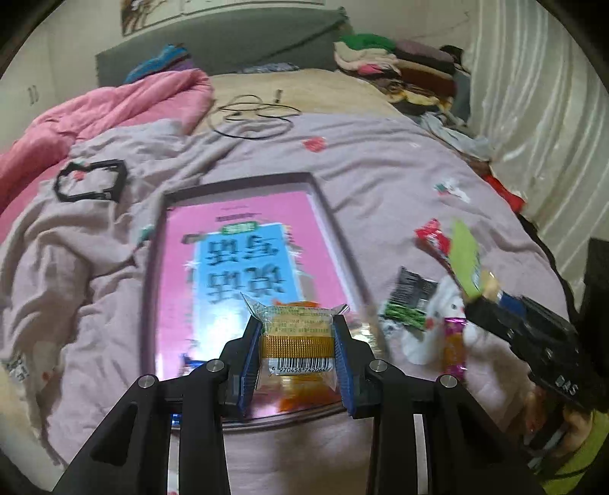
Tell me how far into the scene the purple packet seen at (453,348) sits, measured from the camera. Estimated at 8.2 inches.
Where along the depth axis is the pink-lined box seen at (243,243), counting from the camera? That's 11.2 inches.
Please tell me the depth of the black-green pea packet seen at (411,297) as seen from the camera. Roughly 8.9 inches.
